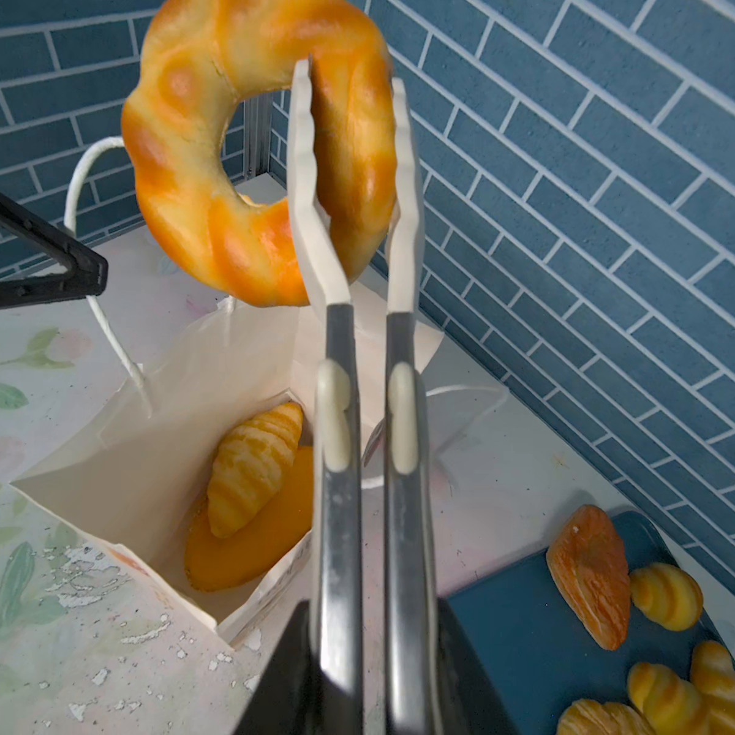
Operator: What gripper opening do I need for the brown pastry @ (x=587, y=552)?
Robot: 8.5 cm
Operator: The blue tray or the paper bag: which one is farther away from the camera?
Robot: the blue tray
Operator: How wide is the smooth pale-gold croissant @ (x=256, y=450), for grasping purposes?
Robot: 6.5 cm
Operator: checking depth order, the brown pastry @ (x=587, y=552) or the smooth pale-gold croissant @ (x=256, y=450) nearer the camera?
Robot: the smooth pale-gold croissant
